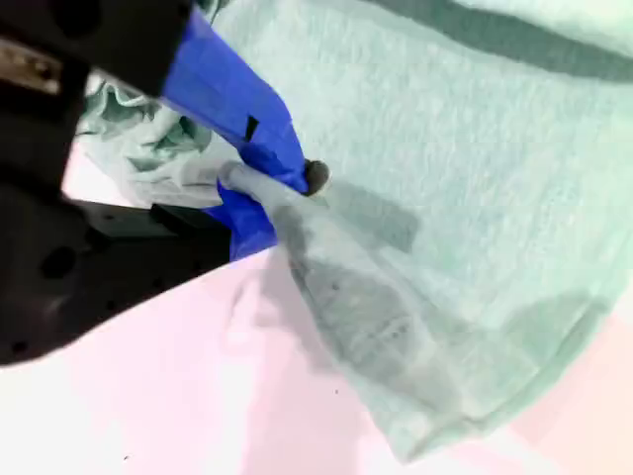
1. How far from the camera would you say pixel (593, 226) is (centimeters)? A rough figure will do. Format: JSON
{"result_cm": 11}
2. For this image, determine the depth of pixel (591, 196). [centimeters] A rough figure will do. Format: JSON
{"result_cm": 12}
